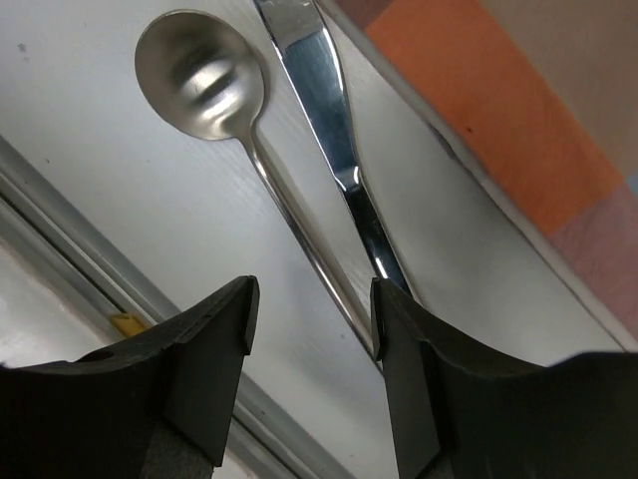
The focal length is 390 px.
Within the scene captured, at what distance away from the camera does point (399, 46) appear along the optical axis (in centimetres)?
14.0

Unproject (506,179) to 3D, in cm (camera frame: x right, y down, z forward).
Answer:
(6.8, -2.2, 14.8)

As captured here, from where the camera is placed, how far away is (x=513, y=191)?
149 millimetres

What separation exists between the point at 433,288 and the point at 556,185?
0.07 metres

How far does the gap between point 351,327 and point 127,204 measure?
0.422 ft

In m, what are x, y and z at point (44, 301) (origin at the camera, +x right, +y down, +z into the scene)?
(-0.163, 0.038, 0.223)

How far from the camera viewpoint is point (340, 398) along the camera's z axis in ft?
0.70

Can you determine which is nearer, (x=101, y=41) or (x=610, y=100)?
(x=610, y=100)

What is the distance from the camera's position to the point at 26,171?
20.1 cm

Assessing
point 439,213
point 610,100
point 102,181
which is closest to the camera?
point 610,100

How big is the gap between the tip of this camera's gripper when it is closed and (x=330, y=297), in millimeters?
45

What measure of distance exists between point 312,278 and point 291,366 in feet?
0.18

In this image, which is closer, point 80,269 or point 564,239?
point 564,239

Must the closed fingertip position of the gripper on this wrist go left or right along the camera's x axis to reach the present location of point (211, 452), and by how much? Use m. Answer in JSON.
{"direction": "left", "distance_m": 0.025}

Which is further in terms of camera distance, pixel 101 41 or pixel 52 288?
pixel 52 288

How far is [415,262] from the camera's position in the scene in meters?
0.18

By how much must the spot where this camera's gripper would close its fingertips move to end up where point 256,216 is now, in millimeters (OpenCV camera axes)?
(-28, -29, 36)

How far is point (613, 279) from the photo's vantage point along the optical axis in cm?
15.4

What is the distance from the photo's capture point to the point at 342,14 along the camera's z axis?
141mm

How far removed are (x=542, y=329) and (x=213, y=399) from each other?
0.15 meters

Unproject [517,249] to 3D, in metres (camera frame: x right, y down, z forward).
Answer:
(0.081, 0.006, 0.167)

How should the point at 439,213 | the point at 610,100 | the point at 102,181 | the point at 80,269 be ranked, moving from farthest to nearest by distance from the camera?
the point at 80,269 > the point at 102,181 > the point at 439,213 > the point at 610,100

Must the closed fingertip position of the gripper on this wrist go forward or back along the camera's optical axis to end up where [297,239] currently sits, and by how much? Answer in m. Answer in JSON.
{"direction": "forward", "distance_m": 0.033}

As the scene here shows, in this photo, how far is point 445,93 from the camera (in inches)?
5.58

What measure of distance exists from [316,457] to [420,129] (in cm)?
19.4

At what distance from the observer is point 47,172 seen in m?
0.20

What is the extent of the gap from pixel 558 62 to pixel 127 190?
0.633ft
